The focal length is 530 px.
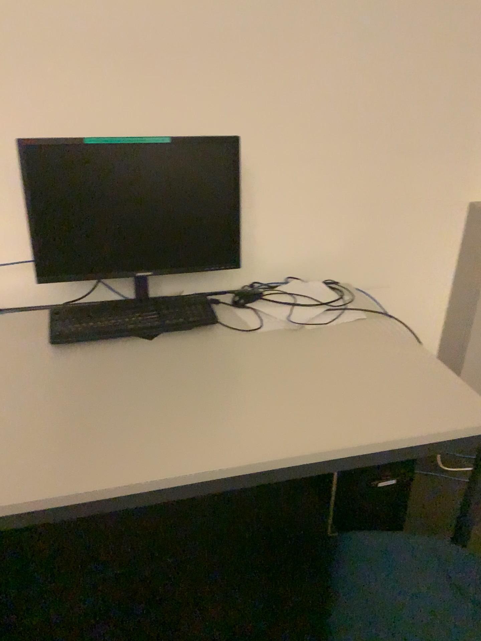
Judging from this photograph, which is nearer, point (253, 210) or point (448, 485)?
point (253, 210)

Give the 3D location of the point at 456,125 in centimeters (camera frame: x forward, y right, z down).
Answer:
(183, 74, -65)

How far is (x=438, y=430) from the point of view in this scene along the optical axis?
1.13 meters

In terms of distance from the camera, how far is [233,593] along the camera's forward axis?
1566 millimetres

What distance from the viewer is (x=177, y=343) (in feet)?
4.72

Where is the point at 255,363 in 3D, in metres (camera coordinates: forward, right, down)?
(1.35, 0.04, 0.13)

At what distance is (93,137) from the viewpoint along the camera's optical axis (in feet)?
4.67

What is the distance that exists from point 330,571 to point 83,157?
3.57 feet

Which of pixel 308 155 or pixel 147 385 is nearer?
pixel 147 385

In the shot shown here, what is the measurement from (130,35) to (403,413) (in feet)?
3.97

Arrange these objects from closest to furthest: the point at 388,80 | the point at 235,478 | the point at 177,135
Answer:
the point at 235,478 < the point at 177,135 < the point at 388,80

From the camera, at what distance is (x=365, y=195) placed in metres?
1.85

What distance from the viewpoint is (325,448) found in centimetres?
107

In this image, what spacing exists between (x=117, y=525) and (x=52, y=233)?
101 centimetres

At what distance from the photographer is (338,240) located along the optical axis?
6.23 ft

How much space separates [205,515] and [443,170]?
1464 mm

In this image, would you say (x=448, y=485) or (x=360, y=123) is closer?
(x=360, y=123)

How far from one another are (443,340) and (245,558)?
3.78ft

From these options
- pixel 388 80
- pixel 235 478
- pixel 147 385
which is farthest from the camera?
pixel 388 80

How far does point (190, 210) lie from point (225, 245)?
0.47 ft

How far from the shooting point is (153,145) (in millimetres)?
1367

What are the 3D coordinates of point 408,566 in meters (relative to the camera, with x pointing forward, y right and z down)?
(1.04, 0.33, 0.50)

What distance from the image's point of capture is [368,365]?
135 centimetres
